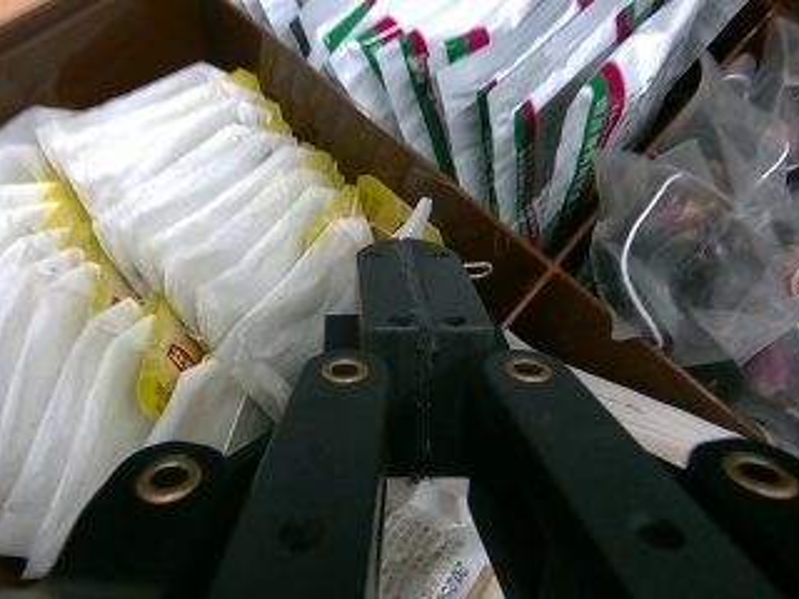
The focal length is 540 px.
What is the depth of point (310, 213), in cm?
14.4
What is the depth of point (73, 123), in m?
0.138
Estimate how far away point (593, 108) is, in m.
0.129
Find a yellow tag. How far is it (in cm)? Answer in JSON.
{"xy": [171, 355], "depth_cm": 12.8}
